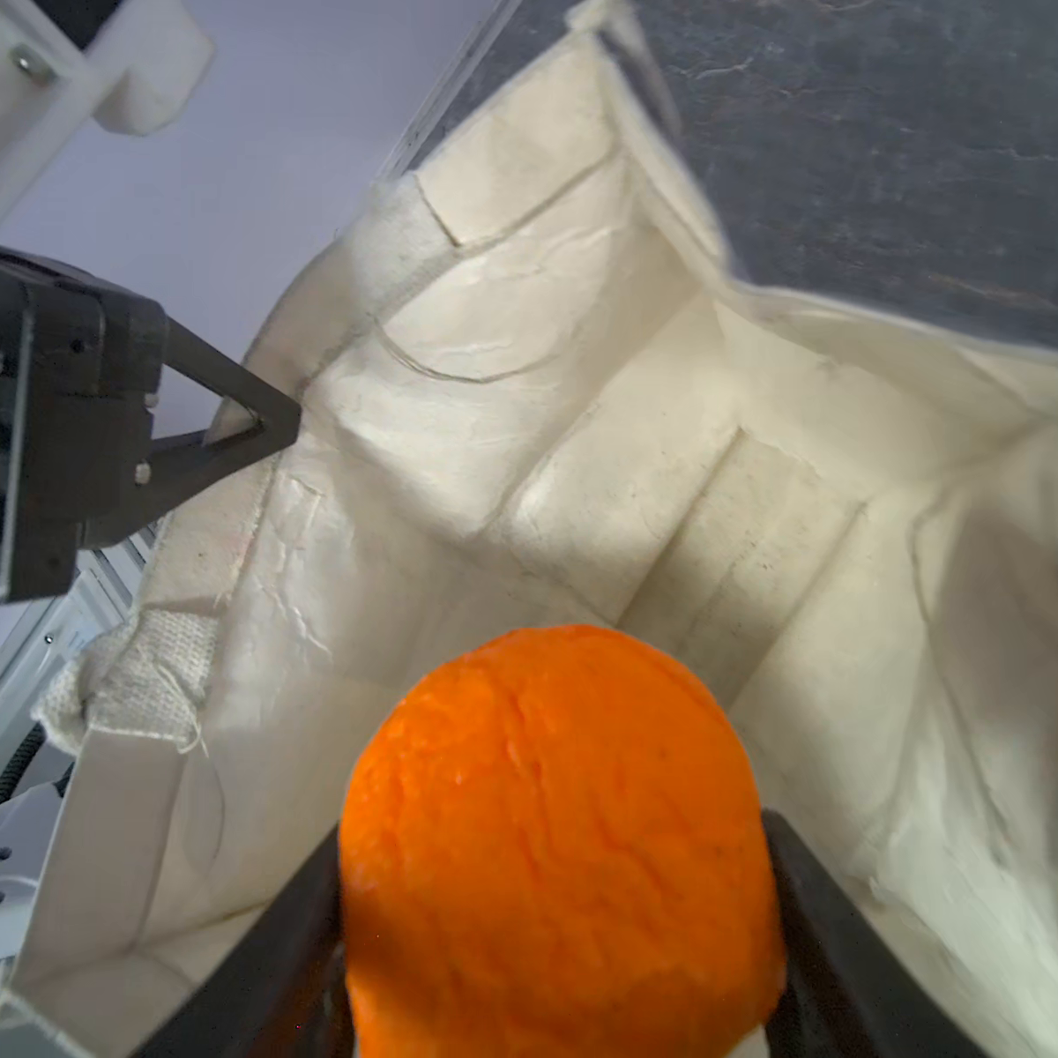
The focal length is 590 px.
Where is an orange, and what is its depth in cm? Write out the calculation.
Position in the image: (552, 806)
Endpoints: (339, 841), (764, 841)
Size in pixels = 764 - 339 = 425 px
Physical size: about 5.5 cm
Distance from the camera = focal length * physical size / size in pixels = 590 * 5.5 / 425 = 7.6 cm
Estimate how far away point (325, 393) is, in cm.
23.2
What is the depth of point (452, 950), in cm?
6.7
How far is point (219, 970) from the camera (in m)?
0.06
